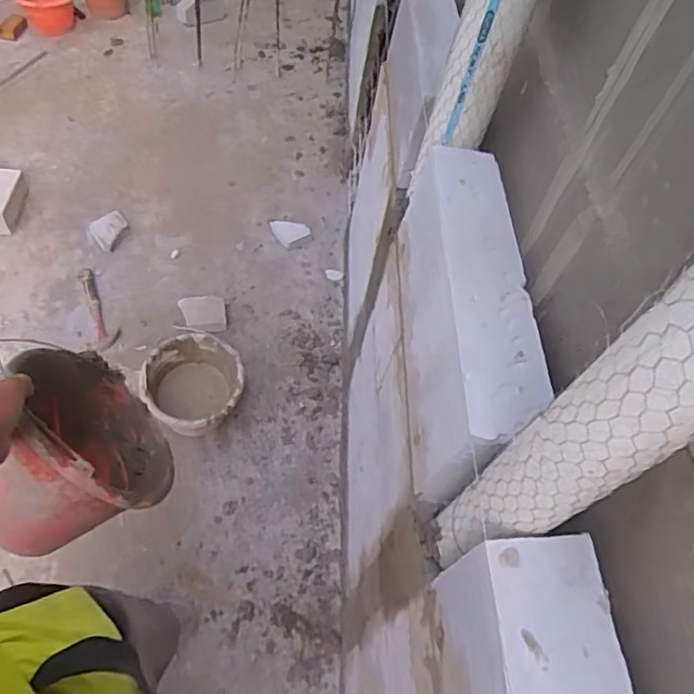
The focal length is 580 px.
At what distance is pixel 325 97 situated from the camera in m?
2.405

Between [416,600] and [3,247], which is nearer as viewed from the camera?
[416,600]

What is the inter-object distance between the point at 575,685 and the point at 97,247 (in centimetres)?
171.3

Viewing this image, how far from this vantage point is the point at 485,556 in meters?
0.559

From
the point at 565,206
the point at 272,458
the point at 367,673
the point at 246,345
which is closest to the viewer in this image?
the point at 565,206

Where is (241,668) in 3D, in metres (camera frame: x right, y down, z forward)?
(-0.221, 0.648, 1.247)

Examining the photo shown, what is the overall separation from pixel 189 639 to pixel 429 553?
761mm

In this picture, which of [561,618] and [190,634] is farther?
[190,634]

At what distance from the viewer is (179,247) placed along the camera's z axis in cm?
185.6

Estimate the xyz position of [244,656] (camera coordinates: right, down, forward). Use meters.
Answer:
(-0.218, 0.633, 1.266)

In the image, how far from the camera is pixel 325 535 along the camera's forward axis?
1.417 metres

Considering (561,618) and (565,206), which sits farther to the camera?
(565,206)

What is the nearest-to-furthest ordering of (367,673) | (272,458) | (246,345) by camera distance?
(367,673), (272,458), (246,345)

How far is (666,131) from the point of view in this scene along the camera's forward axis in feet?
1.852

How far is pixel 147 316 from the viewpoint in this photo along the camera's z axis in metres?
1.691

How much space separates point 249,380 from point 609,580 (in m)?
1.179

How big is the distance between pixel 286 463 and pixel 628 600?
1040mm

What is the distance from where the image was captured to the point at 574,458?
45.9 centimetres

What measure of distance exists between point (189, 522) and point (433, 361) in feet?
2.849

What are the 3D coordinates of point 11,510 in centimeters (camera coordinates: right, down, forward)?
(-37.5, 17.9, 64.0)

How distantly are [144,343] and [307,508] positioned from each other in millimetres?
637

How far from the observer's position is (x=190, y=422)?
52.92 inches

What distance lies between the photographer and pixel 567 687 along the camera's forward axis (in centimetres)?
50.5
